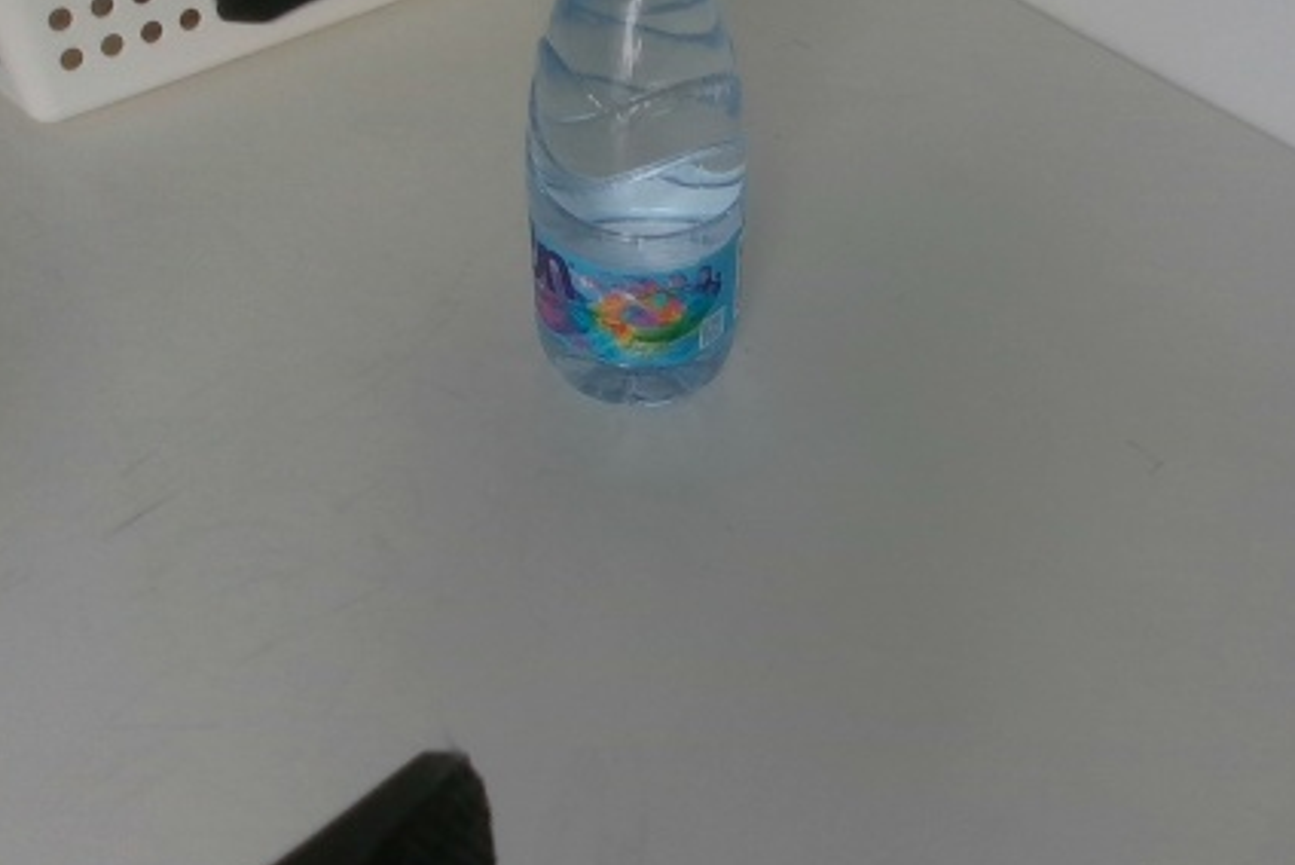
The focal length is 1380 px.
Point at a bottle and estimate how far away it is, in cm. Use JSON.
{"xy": [639, 96], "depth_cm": 38.1}
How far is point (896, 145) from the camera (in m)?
0.571
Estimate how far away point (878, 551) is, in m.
0.429
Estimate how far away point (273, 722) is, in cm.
36.5
